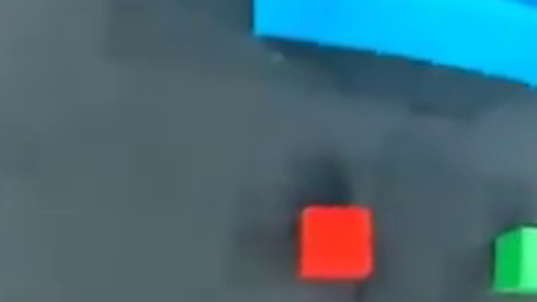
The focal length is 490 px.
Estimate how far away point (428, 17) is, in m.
0.23
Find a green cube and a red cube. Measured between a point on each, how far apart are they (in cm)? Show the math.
Green cube: pixel (528, 259), depth ≈ 21.0 cm
Red cube: pixel (335, 242), depth ≈ 21.4 cm
Gap across the image ≈ 10.1 cm
Depth gap = 21.4 − 21.0 = 0.4 cm
Straight-line distance = √(gap across the image² + depth gap²) = √(10.1² + 0.4²) = 10.1 cm
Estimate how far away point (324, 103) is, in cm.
26.7
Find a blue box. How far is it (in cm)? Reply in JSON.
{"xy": [410, 24], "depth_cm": 24.3}
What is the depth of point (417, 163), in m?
0.26
